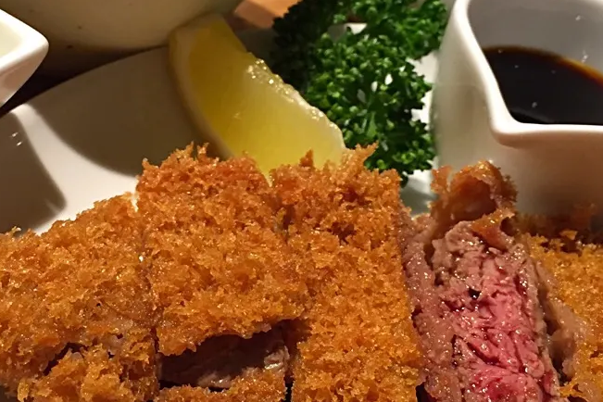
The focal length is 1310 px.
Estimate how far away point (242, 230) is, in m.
0.279
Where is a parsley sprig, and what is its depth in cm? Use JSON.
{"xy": [366, 59], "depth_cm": 33.3}
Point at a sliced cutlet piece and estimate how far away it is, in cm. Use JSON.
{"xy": [358, 354], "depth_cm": 26.5}
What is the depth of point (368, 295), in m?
0.275
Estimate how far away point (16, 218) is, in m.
0.299
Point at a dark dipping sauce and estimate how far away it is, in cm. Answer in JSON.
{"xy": [562, 91], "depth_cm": 33.6}
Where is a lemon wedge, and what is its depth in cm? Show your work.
Position in the image: (245, 101)
Endpoints: (171, 38), (323, 164)
Size in pixels = √((323 − 171)² + (164 − 38)²) = 197 px
Physical size ≈ 4.9 cm
Distance = focal length × physical size ÷ size in pixels = 1310 × 4.9 ÷ 197 = 32.6 cm
